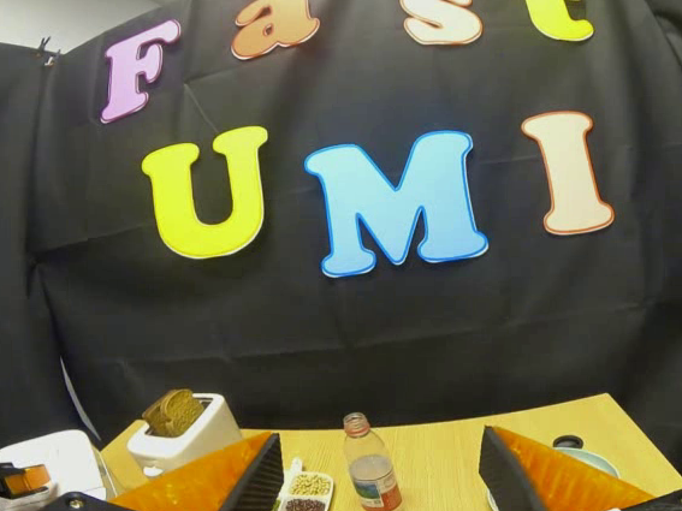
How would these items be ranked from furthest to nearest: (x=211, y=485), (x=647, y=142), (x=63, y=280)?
(x=63, y=280) → (x=647, y=142) → (x=211, y=485)

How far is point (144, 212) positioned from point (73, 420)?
0.704 meters

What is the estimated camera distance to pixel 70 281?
832 mm

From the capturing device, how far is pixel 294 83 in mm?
805

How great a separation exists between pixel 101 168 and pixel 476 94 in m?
0.924

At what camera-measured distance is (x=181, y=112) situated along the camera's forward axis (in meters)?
0.841

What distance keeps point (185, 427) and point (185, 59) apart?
956 millimetres

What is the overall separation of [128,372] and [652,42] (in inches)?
66.80

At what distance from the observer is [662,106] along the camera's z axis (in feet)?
2.019

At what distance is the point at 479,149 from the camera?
0.744 meters

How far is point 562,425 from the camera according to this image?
56.7cm

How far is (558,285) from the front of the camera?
0.711 metres

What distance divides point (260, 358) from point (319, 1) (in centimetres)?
100.8

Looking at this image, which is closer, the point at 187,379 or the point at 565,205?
the point at 565,205

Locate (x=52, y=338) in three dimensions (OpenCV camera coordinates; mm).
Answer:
(-794, 236, 813)

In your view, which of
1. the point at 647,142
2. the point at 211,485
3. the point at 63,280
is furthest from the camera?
the point at 63,280

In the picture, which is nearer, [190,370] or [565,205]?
[565,205]

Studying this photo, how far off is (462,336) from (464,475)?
1.093ft

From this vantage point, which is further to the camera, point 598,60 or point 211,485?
point 598,60

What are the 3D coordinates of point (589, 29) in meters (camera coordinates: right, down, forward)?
(0.607, -0.676, 0.672)

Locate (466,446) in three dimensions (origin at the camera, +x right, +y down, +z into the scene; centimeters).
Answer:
(21.9, 39.2, 59.5)

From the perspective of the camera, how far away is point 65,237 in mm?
822

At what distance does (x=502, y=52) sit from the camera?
2.379 ft
